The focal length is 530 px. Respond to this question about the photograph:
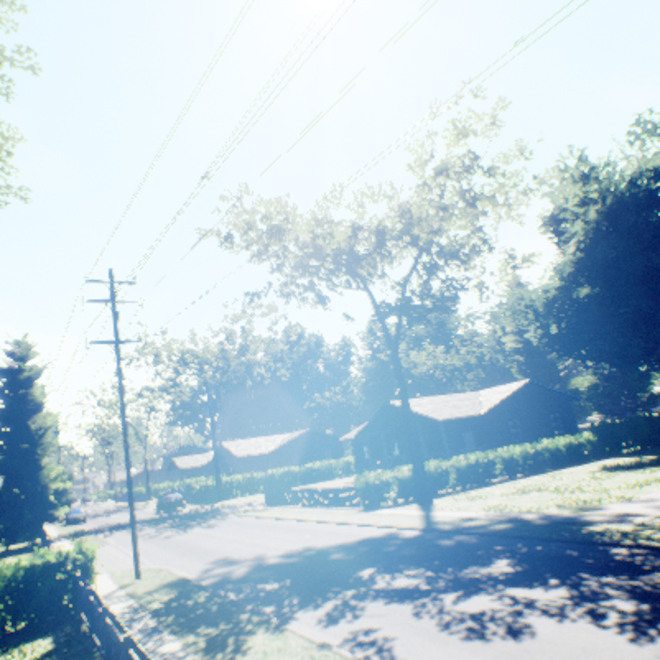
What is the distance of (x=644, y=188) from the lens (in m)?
44.6

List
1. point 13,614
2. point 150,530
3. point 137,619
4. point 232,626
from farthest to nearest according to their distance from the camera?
point 150,530
point 13,614
point 137,619
point 232,626

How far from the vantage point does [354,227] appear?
31.4 metres

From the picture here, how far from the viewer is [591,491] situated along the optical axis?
2466 centimetres

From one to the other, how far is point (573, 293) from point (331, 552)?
34821 mm

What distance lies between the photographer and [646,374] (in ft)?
239

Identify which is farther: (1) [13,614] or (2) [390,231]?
(2) [390,231]

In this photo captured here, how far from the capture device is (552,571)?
1286 cm

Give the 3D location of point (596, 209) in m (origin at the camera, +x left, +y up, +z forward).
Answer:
(-19.91, 9.07, 42.56)

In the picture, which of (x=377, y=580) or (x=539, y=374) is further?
(x=539, y=374)

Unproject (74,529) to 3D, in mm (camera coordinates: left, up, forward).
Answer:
(23392, -18182, 45504)

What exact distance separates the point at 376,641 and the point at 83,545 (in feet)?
33.1

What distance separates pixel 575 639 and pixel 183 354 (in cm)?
5382

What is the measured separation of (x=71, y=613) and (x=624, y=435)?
40.0m

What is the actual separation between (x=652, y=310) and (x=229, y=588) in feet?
132

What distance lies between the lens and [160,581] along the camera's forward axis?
1722 centimetres

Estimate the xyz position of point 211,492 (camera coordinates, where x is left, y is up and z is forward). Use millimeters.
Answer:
(12274, -16581, 52193)

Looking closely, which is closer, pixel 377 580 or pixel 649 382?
pixel 377 580

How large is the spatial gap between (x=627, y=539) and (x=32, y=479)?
3783 centimetres

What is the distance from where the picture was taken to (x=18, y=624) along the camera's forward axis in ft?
45.7

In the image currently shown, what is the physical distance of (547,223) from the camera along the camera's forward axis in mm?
50163

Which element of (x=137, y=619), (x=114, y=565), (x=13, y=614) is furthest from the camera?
(x=114, y=565)

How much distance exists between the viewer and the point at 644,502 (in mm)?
20057
